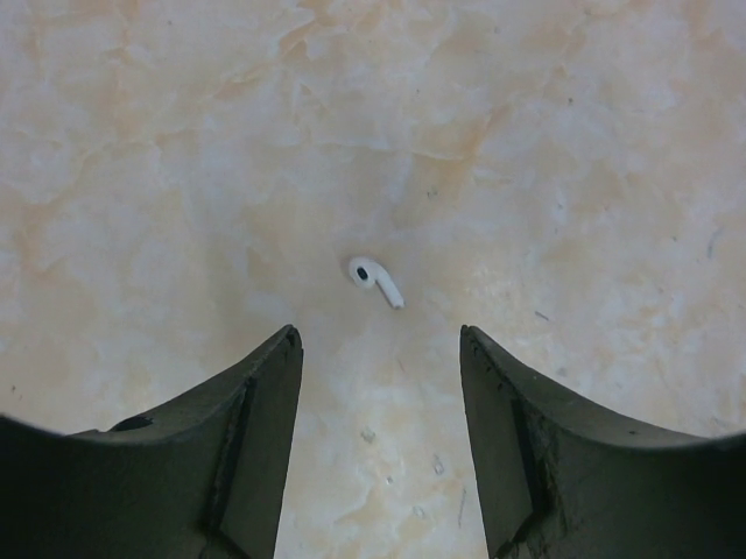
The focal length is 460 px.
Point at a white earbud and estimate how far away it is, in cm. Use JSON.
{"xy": [375, 280], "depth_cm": 21.9}
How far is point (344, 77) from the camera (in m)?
0.219
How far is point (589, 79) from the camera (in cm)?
23.2
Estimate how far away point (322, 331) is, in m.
0.219
